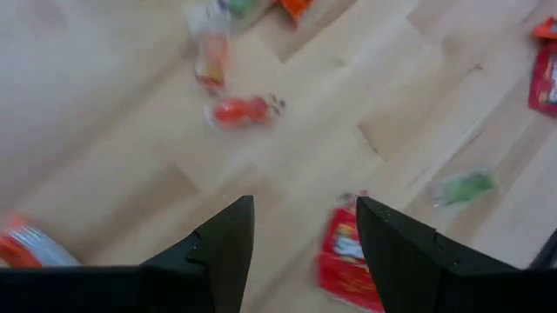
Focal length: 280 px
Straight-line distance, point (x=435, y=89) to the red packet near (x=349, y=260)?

They're about 19.1 centimetres apart.

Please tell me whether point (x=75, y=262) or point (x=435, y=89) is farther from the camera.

That would be point (x=435, y=89).

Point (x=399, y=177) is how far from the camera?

26.6 centimetres from the camera.

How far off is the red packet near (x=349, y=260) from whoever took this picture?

23.8 centimetres or so.

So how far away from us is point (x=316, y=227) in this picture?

Depth: 24.7 centimetres.

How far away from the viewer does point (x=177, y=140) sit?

Maybe 23.1 centimetres.

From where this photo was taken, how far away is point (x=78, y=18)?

It's roughly 22.4 centimetres from the lens.

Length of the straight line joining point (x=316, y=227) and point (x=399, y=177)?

The distance is about 9.4 centimetres.

